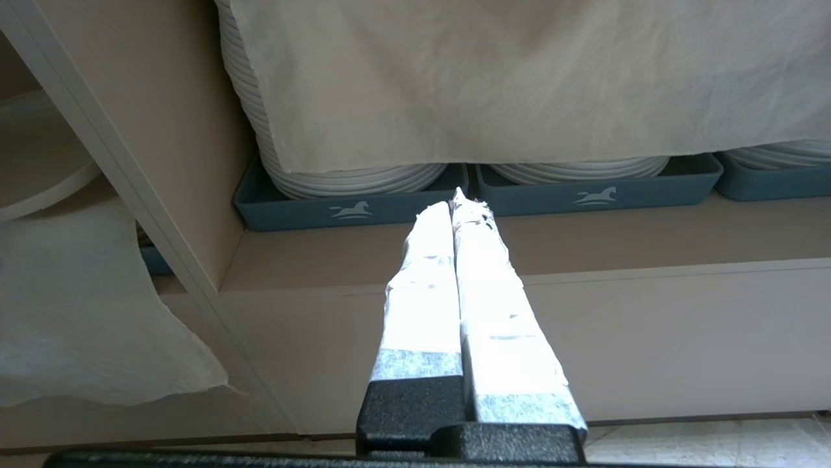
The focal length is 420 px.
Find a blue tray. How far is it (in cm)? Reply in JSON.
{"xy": [682, 184], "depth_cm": 42.7}
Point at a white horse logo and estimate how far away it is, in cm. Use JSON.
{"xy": [347, 213], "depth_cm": 44.2}
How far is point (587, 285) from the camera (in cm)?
40.1
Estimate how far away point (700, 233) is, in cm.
41.6
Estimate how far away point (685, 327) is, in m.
0.45
